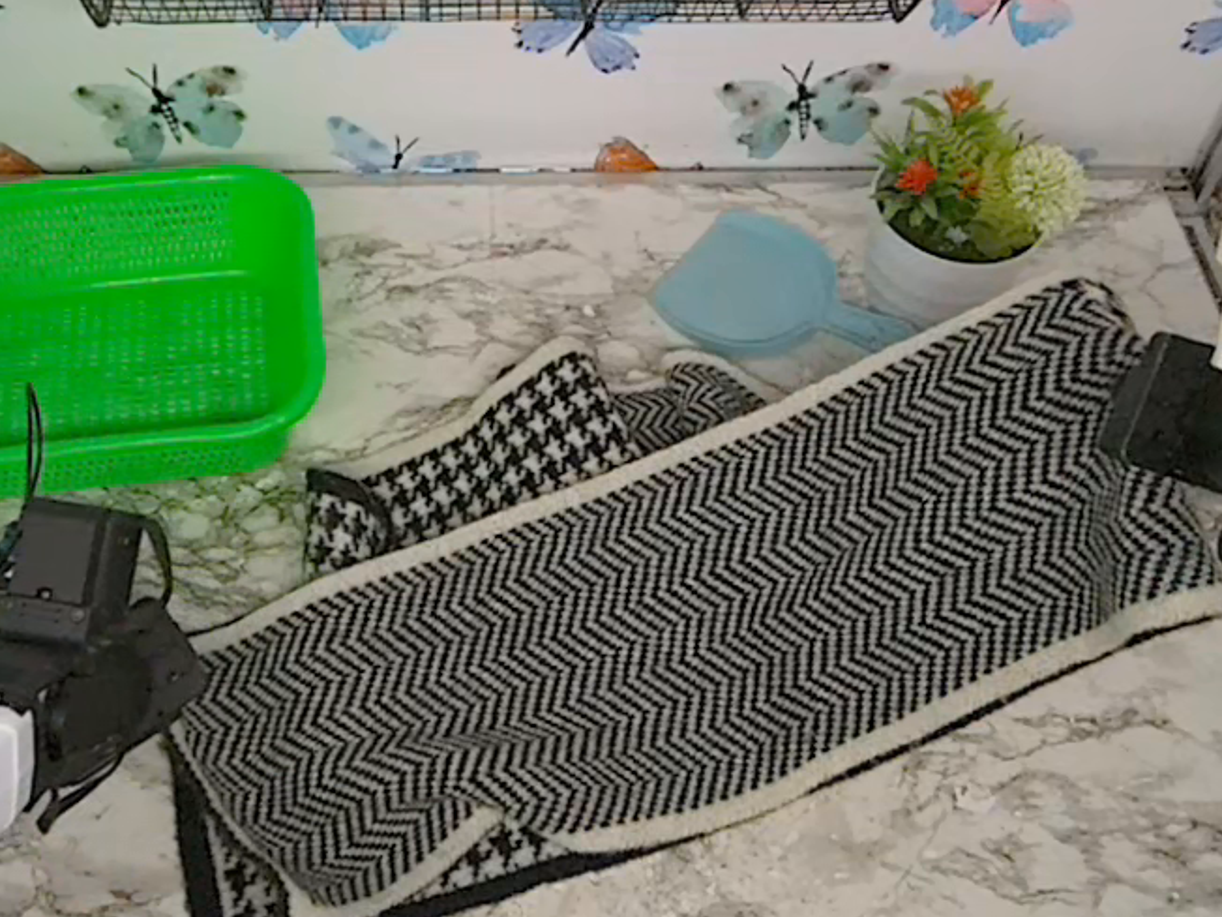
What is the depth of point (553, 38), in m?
1.17
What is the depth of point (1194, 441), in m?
0.66
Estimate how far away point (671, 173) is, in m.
1.26
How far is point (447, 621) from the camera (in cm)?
92.0
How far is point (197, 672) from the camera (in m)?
0.80
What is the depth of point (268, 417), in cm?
97.0
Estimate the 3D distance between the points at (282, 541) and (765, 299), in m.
0.44
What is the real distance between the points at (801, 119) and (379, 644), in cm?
61.0
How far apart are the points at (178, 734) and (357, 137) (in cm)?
56.6
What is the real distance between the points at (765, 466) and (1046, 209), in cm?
29.0
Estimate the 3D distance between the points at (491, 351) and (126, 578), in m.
0.45
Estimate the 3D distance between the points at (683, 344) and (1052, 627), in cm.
38.1
